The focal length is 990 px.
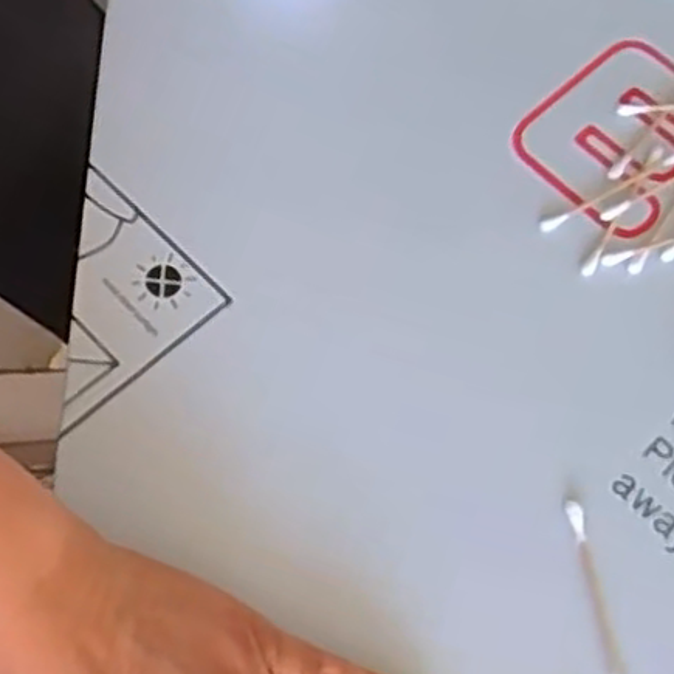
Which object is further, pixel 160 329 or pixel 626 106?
pixel 626 106

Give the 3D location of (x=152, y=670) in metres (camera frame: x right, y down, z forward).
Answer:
(-0.054, 0.097, 0.285)

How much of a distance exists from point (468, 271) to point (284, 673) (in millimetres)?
177

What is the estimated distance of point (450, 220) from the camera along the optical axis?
40.9 centimetres

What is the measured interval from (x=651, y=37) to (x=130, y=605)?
0.339 meters

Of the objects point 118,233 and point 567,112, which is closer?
point 118,233

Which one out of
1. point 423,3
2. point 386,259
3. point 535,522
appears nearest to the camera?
point 535,522

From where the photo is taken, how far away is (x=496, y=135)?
429mm

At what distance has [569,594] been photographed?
34.8 centimetres

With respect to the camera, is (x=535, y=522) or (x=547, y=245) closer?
(x=535, y=522)

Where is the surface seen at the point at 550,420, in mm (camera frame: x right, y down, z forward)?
(80, 31, 378)

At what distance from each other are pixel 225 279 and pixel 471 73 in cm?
14.9

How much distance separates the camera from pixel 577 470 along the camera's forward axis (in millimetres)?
370

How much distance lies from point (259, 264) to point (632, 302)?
0.147 m

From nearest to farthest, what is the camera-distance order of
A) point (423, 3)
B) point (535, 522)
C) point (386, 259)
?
point (535, 522) → point (386, 259) → point (423, 3)

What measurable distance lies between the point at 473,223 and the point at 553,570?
14.2 centimetres

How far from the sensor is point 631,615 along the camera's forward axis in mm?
347

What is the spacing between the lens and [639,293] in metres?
0.403

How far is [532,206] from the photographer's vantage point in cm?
41.6

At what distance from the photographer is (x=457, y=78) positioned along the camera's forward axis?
0.441m

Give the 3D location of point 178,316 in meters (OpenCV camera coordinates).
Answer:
(-0.060, -0.008, 0.374)

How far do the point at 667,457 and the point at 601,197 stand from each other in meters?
0.111

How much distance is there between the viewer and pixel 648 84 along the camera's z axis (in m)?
0.450
